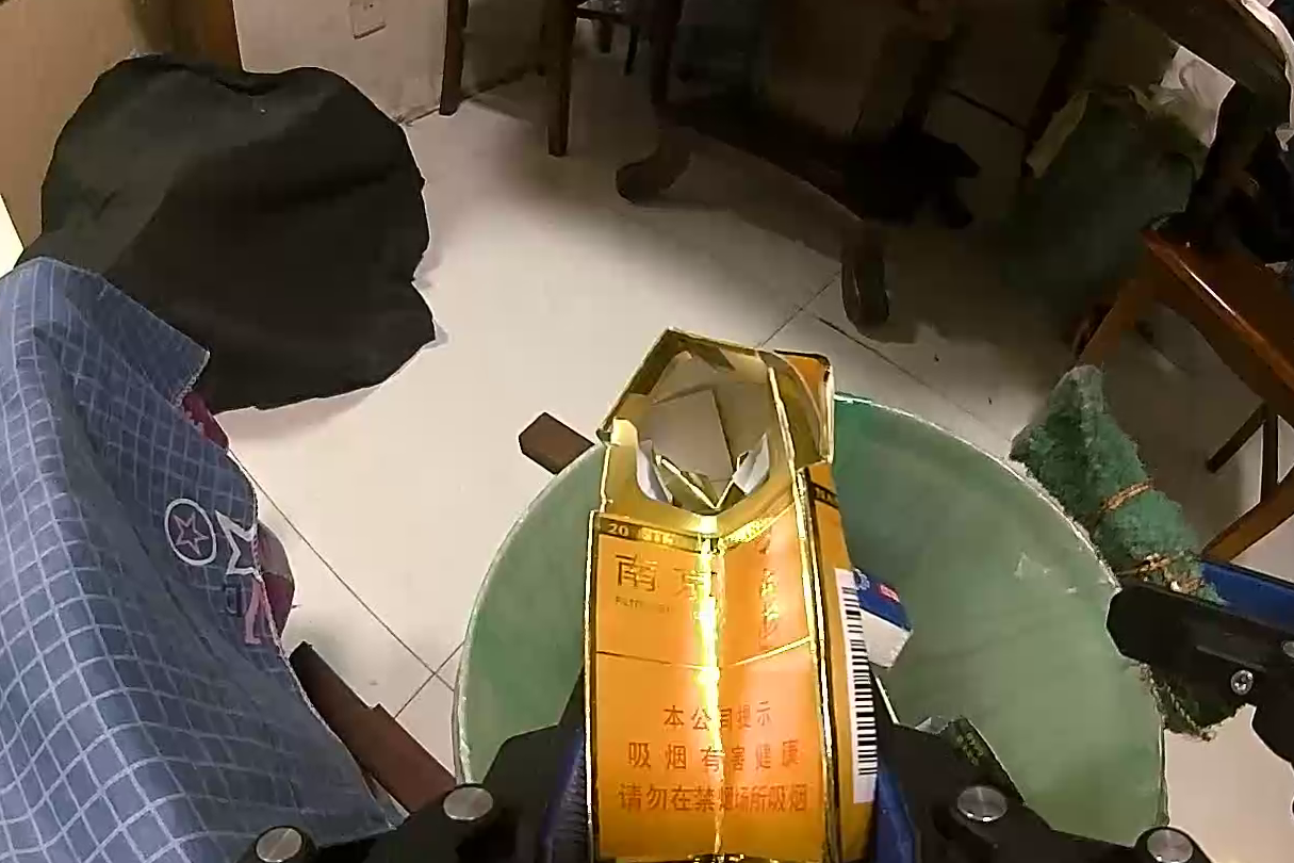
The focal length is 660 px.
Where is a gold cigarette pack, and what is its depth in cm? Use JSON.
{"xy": [730, 700], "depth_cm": 9.8}
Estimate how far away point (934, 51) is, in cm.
80.5
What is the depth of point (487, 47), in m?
1.233
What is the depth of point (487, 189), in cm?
108.6
